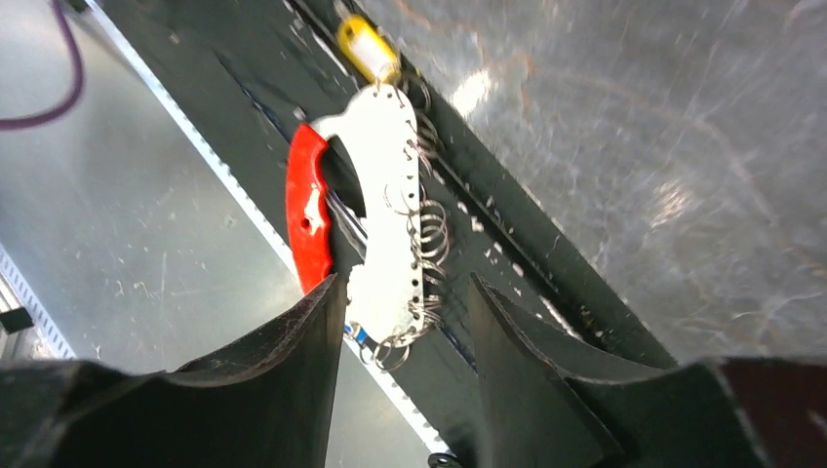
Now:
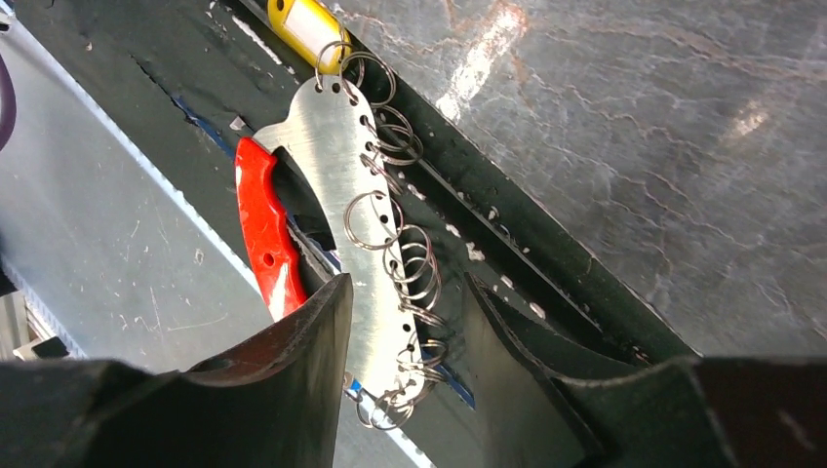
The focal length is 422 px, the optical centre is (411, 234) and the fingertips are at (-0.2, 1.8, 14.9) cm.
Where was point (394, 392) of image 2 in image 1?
[395, 337]
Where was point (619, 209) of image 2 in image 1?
[580, 195]
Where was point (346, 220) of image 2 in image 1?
[385, 191]
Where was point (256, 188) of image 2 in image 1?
[307, 165]
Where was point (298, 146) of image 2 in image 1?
[349, 136]
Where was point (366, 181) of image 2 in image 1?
[402, 166]
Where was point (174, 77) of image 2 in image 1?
[248, 72]
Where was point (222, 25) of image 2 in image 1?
[303, 39]
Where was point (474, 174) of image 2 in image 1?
[480, 171]
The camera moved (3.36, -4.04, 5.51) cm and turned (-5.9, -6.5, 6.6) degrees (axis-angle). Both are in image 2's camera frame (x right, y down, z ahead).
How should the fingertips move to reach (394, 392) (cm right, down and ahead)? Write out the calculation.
Same point in image 1: (395, 337)
Lens distortion: small
Without the rotation = (395, 337) rotated by (5.9, 6.5, -6.6) degrees = (452, 291)
Parallax in y = 291 - 392 = -101 px
Pixels from centre = 291 - 234 = 57 px
Depth = (focal length × move down - pixels from centre × move ahead) / parallax = (422 × (-4.04) - 57 × 5.51) / (-101) = (-1704.88 - 314.07) / (-101) = -2018.95 / (-101) = 20.0 cm
Right of the camera = (x - centre x) × depth / focal length = (394 - 411) × 20.0 / 422 = -0.8 cm
Down from the camera = (y - centre y) × depth / focal length = (392 - 234) × 20.0 / 422 = 7.5 cm
Offset = (right, down, depth) - fingertips = (-0.8, 7.5, 20.0) - (-0.2, 1.8, 14.9) = (-0.6, 5.7, 5.1) cm
Between the fingers? no
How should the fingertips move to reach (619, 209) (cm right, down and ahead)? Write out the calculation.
Same point in image 1: (580, 195)
Lens distortion: small
Without the rotation = (580, 195) rotated by (5.9, 6.5, -6.6) degrees = (633, 124)
Parallax in y = 124 - 209 = -85 px
Pixels from centre = 124 - 234 = -110 px
Depth = (focal length × move down - pixels from centre × move ahead) / parallax = (422 × (-4.04) - (-110) × 5.51) / (-85) = (-1704.88 - (-606.1)) / (-85) = -1098.78 / (-85) = 12.9 cm
Right of the camera = (x - centre x) × depth / focal length = (619 - 411) × 12.9 / 422 = 6.4 cm
Down from the camera = (y - centre y) × depth / focal length = (209 - 234) × 12.9 / 422 = -0.8 cm
Offset = (right, down, depth) - fingertips = (6.4, -0.8, 12.9) - (-0.2, 1.8, 14.9) = (6.6, -2.6, -2.0) cm
Between the fingers? no
